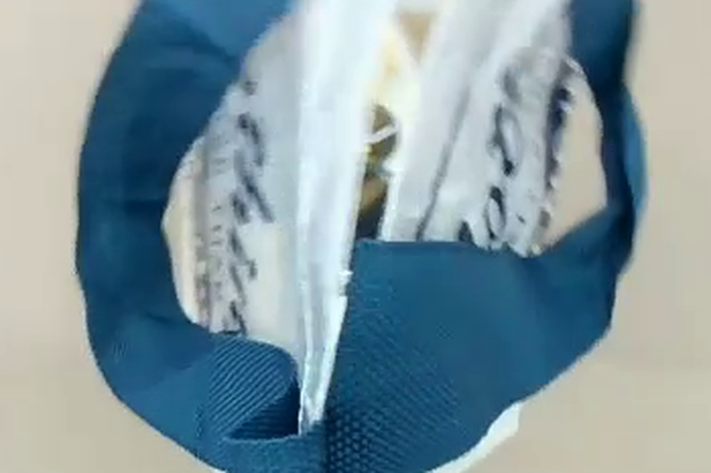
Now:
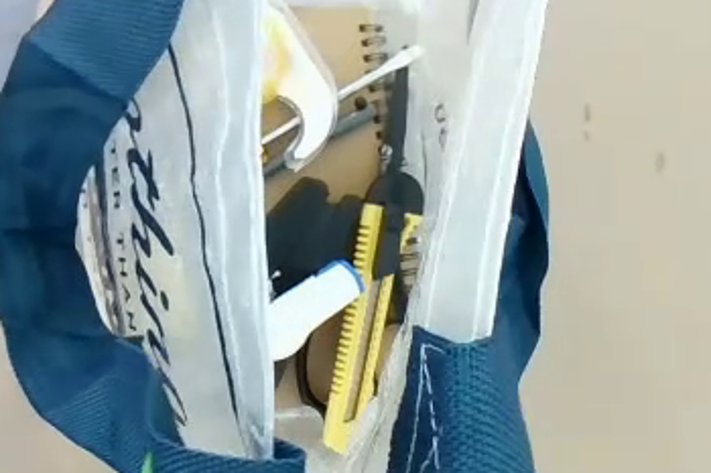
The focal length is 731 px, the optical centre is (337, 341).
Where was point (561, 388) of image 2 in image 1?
hidden
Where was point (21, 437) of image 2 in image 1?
out of view
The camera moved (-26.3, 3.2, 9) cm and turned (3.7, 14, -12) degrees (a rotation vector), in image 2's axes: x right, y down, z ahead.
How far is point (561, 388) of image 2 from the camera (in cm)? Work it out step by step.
Match in image 1: hidden, so can't triangulate
Depth by eye ~ 43.2 cm
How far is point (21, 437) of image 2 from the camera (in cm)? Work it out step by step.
Match in image 1: out of view, so can't triangulate
Depth by eye ~ 37.7 cm
